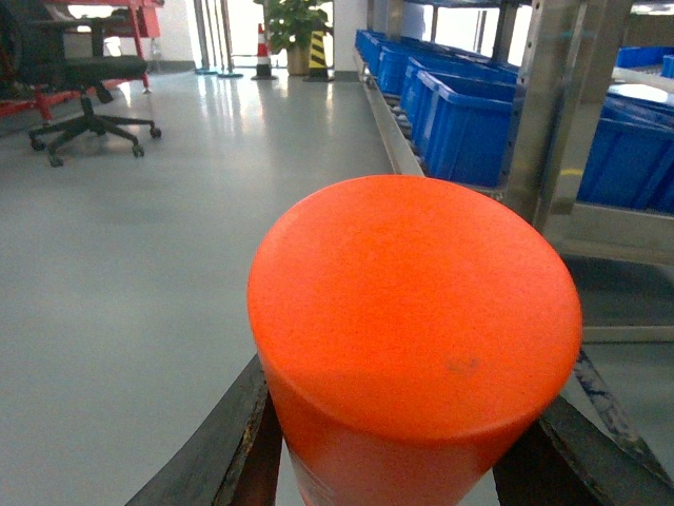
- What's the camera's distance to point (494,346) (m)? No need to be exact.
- Point (494,346) sits about 0.06 m away.
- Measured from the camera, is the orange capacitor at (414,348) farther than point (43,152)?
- no
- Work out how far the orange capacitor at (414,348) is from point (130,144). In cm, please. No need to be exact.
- Close to 262 cm.
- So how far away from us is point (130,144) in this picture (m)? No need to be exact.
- About 2.30 m.
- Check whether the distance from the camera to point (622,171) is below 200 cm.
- yes
